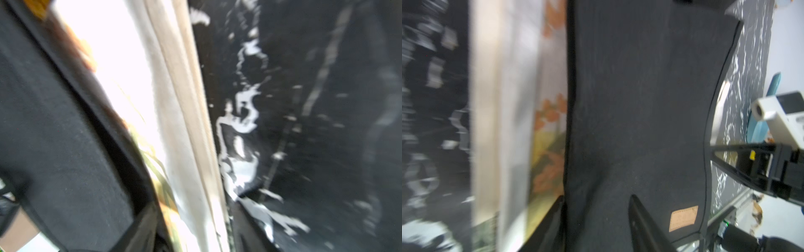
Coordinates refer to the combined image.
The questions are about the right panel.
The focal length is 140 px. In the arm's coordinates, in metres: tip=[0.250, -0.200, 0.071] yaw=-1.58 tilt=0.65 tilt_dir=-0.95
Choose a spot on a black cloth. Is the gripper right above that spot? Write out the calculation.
Black cloth: at (641, 109)
Where the gripper would land: (570, 171)
Offset right in the image ~ 0.054 m
Offset up in the image ~ 0.058 m
Image right, in the arm's axes = (cos(yaw), sin(yaw)) = (cos(-1.58), sin(-1.58)) = (-0.009, -1.000)
Image up, in the arm's axes = (-sin(yaw), cos(yaw)) = (1.000, -0.009)
Move = offset right * image right + offset up * image up = 0.054 * (-0.009, -1.000) + 0.058 * (1.000, -0.009) = (0.058, -0.055) m
New position = tip + move = (0.250, -0.200) + (0.058, -0.055) = (0.308, -0.255) m
Length of the move = sqrt(0.058**2 + (-0.055)**2) = 0.080 m
Lined up (within 0.02 m)? 0.080 >= 0.02, so no
